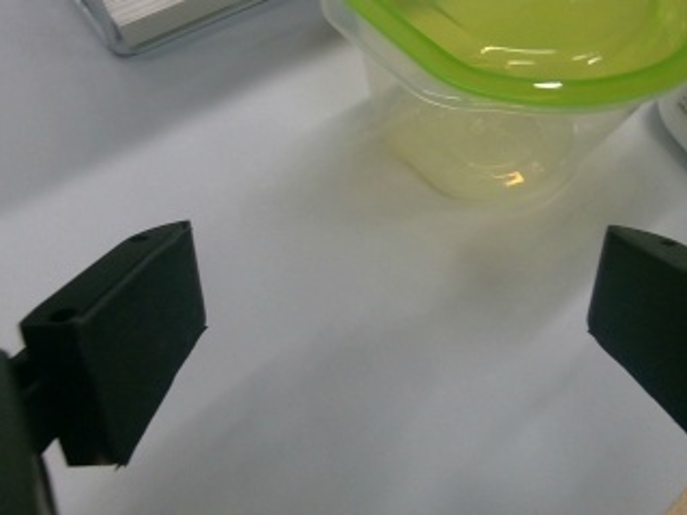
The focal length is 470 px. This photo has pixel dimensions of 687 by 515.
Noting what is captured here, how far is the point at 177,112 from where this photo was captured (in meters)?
0.180

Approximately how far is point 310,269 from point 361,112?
0.071 m

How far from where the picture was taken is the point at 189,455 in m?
0.120

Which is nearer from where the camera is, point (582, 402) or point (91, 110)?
point (582, 402)

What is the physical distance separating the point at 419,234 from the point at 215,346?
0.238 feet

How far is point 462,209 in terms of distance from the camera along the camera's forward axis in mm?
158

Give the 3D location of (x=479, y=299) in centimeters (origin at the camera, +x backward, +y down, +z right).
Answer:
(-14.2, 1.3, 4.2)

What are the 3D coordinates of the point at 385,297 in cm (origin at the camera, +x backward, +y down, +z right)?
(-14.2, 1.2, 1.3)

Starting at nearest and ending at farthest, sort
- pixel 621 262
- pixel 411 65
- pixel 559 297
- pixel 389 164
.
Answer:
1. pixel 621 262
2. pixel 411 65
3. pixel 559 297
4. pixel 389 164

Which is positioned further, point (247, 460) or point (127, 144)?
point (127, 144)

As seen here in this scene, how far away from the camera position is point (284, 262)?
0.487 feet

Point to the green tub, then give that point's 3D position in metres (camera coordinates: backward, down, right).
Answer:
(533, 86), at (-0.102, -0.038, 0.043)

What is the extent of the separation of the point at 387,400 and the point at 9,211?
0.455 ft

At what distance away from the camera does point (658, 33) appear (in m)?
0.115

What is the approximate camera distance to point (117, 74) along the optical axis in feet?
0.627

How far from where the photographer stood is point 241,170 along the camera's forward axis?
0.166m

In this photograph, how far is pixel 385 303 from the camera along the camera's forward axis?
0.141m

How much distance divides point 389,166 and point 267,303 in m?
0.067
